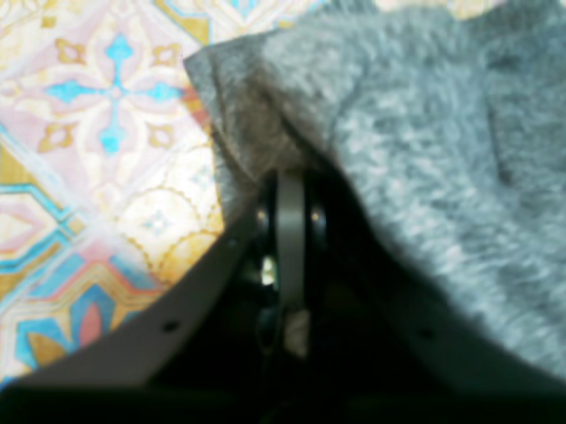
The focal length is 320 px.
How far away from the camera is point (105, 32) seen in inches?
6.49

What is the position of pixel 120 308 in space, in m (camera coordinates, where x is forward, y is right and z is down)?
(0.130, -0.064, 0.038)

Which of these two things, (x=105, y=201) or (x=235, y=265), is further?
(x=105, y=201)

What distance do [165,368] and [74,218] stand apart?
115 mm

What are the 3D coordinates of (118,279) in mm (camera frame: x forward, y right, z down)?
(133, -66, 27)

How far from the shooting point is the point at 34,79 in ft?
0.506

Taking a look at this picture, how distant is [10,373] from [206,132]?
121mm

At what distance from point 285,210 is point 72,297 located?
97 mm

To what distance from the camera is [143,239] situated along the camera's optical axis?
139mm

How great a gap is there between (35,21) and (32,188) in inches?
3.52

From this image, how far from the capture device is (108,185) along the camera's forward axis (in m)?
0.143

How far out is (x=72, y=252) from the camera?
0.135m

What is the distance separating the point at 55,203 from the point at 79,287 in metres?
0.037

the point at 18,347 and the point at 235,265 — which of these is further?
the point at 18,347

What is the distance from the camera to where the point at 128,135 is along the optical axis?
15.1 centimetres

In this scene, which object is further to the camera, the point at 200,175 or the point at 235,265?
the point at 200,175

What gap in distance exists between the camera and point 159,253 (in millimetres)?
138

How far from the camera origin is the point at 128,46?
16.4 centimetres

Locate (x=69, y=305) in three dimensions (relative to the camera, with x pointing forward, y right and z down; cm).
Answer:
(12.9, -8.3, 3.7)

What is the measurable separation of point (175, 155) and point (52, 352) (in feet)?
0.300

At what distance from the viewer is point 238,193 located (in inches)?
5.78
